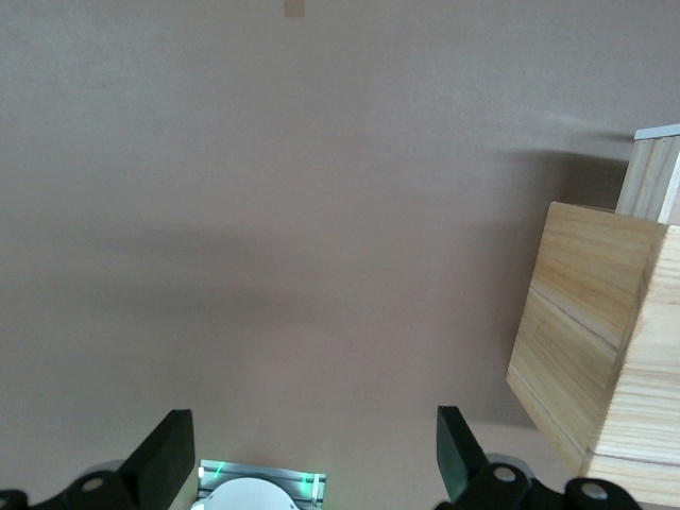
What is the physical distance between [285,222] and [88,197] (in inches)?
10.30

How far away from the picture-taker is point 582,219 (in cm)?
44.8

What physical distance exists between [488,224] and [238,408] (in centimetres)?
44.1

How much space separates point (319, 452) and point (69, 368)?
390mm

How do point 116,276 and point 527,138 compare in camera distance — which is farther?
point 116,276

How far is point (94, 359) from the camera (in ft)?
1.95

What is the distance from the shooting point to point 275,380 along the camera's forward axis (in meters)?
0.59

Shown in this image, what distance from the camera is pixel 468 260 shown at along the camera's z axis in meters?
0.55

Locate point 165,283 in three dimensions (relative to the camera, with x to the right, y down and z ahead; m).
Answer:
(-0.245, 0.032, 0.564)

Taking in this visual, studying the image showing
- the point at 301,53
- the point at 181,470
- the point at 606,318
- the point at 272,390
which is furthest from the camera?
the point at 272,390

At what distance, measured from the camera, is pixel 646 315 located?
34.1 centimetres

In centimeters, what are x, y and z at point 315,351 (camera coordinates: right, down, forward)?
(-4.0, 12.9, 58.3)

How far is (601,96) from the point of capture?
494mm

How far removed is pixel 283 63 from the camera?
0.49 m

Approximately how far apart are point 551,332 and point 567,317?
38 millimetres

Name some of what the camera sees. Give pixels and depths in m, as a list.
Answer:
- cabinet [595, 352]: 0.391 m

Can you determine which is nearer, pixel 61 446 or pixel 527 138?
pixel 527 138

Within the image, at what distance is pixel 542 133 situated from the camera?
0.51 meters
